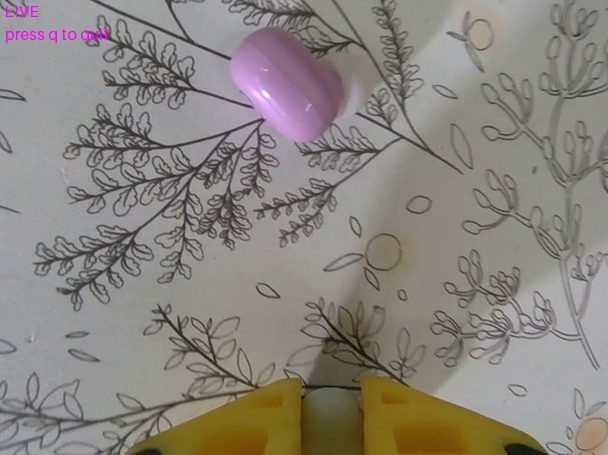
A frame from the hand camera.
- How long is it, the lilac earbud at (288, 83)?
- 2.1 cm.
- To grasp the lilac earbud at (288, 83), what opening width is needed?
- 1.4 cm.
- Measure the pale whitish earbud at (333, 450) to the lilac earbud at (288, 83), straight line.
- 7.1 cm.
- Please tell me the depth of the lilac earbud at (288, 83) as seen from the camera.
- 7.3 cm.
